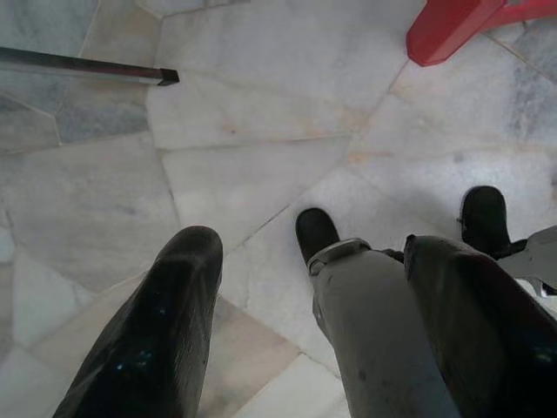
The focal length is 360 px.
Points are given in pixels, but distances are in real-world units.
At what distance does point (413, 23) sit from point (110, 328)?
0.675 meters

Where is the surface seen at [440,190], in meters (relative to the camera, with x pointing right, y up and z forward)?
(0.286, 0.033, 0.637)

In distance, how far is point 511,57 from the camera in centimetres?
62.0

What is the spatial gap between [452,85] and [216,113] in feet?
1.388

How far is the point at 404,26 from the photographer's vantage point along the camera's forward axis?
0.618 metres

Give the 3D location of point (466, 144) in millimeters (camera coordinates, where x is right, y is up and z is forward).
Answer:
(331, 115, 631)

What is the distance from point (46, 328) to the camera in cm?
68.0

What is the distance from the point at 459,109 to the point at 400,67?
129 millimetres

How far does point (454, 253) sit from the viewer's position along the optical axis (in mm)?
79

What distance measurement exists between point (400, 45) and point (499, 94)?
0.195 metres

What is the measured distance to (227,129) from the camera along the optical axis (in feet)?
2.097

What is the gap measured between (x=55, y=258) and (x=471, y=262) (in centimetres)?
76.4

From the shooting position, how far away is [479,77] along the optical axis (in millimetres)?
624

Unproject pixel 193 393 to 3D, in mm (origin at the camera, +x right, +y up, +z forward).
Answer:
(-19, -39, 74)

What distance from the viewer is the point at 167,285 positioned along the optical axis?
0.219ft

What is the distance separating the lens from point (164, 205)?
653mm

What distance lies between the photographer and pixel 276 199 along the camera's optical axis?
0.645 m

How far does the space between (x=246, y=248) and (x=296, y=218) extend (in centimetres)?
10.7
